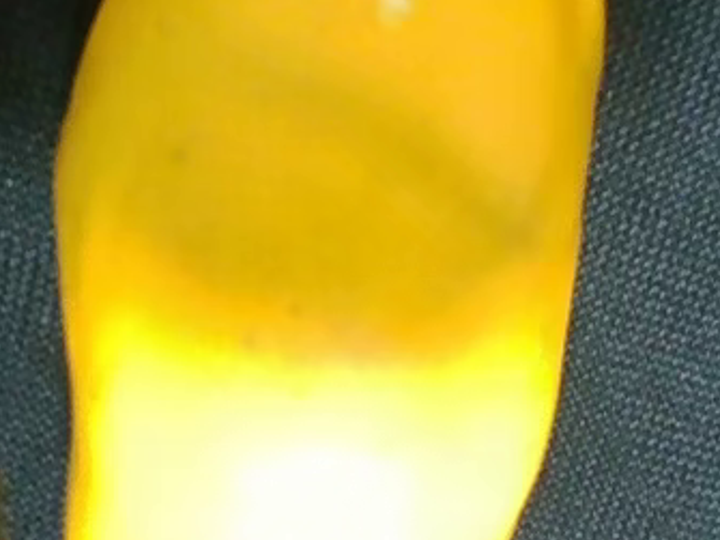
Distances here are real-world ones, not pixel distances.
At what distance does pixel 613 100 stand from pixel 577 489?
0.062 metres

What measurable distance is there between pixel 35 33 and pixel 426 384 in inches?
3.00

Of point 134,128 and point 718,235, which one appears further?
point 718,235

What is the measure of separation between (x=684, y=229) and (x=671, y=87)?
22 millimetres

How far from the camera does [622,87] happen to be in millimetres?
183

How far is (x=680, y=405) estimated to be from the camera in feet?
0.664

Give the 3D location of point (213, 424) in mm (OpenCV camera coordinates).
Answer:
(-15, 16, 136)

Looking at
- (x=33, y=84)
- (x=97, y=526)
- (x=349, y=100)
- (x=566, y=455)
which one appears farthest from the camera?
(x=566, y=455)

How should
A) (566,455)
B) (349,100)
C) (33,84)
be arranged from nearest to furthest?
(349,100)
(33,84)
(566,455)

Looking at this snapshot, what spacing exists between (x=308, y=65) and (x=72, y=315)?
0.041 metres

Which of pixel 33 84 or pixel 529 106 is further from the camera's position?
pixel 33 84

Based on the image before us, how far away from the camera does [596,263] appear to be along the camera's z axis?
0.193 meters

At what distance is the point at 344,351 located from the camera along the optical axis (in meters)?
0.132

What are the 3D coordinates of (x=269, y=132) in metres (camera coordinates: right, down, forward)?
(-0.009, -0.014, 0.128)

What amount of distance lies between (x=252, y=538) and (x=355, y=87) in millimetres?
51

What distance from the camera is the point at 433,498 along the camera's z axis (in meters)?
0.143

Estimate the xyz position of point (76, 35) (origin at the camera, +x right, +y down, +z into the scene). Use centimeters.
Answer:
(-3.8, -3.1, 17.4)

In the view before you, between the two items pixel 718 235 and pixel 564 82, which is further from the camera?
pixel 718 235

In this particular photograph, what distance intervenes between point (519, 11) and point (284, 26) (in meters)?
0.023

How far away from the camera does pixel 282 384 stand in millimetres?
133

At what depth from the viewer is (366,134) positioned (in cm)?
12.7

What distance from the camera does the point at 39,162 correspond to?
179 mm

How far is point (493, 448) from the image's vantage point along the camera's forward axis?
14.4 cm
